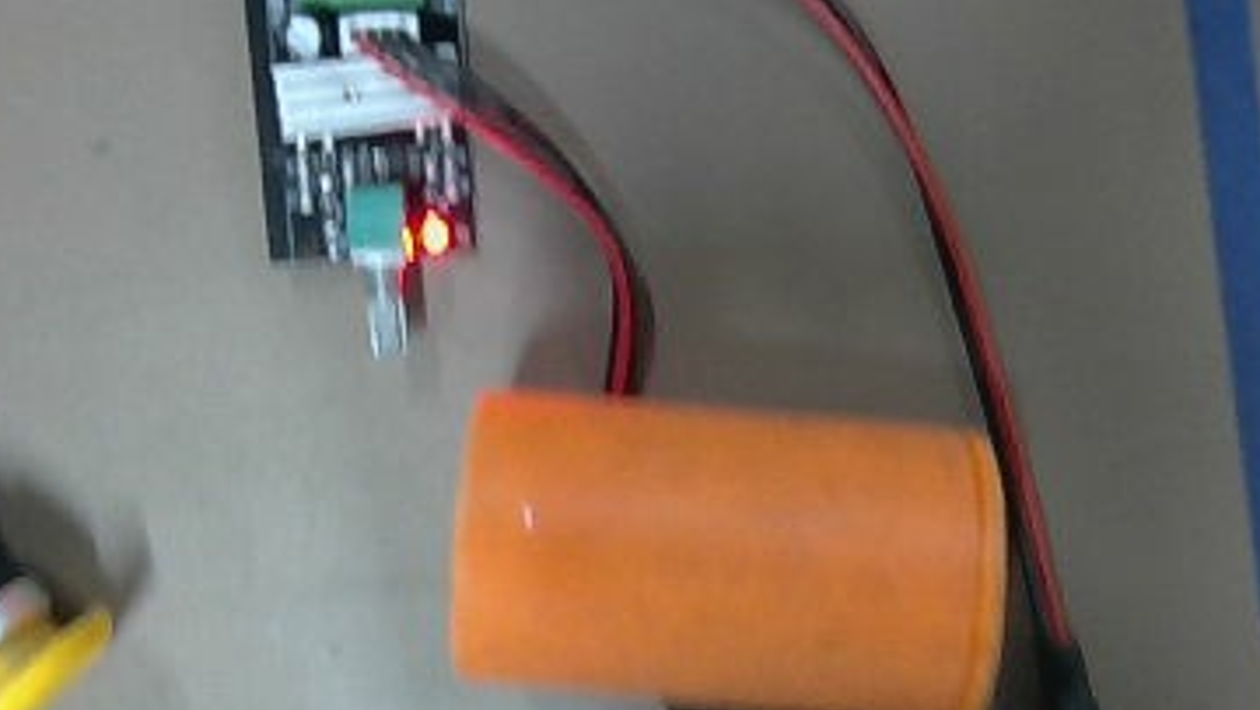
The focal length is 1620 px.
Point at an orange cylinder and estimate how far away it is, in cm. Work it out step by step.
Location: (680, 554)
Edge pixels: (455, 535), (1002, 584)
Size in the image = √((1002 - 455)² + (584 - 535)²) = 549 px
Real size ≈ 8.0 cm
Distance from the camera = focal length × real size / size in the image = 1620 × 8.0 / 549 = 23.6 cm
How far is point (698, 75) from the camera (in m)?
0.272
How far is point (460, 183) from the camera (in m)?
0.277
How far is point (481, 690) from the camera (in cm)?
29.2
